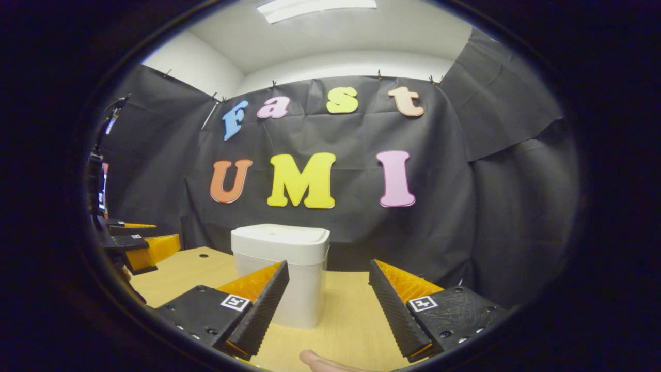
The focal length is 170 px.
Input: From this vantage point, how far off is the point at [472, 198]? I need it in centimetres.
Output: The camera is 59.8 centimetres from the point at [472, 198].
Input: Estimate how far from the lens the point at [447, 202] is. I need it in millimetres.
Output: About 648 millimetres from the camera.
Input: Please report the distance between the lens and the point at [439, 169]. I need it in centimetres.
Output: Its depth is about 67.8 centimetres.
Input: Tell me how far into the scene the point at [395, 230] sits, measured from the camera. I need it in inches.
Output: I'd estimate 27.3 inches.
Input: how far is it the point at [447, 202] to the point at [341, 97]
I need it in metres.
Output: approx 0.905 metres
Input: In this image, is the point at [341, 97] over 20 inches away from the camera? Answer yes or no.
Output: yes
